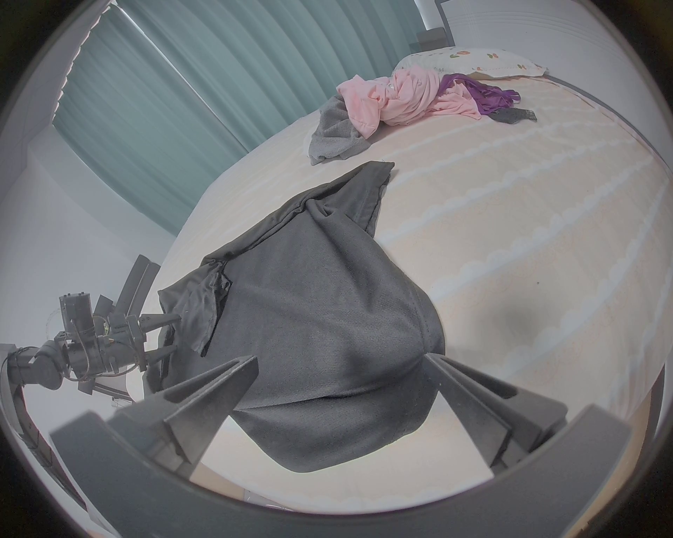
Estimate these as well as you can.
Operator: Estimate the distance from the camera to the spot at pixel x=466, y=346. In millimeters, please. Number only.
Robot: 108
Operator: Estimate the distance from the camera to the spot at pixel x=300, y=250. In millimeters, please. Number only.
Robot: 232
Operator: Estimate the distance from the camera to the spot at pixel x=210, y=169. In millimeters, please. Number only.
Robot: 1360
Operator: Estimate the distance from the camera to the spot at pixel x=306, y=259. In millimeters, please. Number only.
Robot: 220
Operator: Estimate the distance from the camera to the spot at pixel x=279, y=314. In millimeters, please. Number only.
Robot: 195
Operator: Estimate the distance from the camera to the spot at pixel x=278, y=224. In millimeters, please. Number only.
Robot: 281
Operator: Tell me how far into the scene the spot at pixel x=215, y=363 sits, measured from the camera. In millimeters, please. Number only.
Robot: 203
